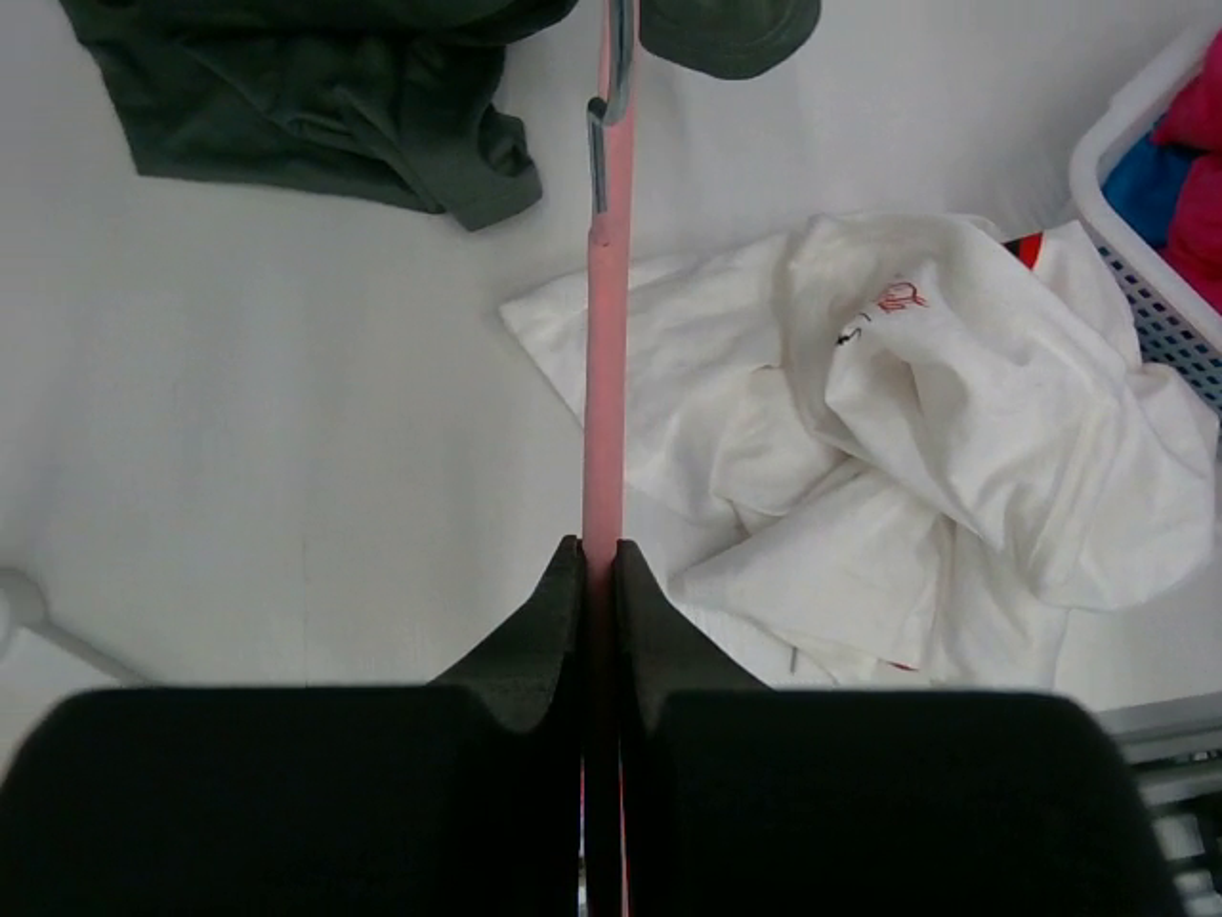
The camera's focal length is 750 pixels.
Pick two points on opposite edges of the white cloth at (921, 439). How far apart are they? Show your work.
Real span: about 24.0 cm
Endpoints: (916, 667), (927, 217)
Apparent span = sqrt((927 - 916)^2 + (667 - 217)^2) = 450 px
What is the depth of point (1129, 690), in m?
0.44
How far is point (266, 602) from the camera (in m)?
0.41
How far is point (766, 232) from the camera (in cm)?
47.7
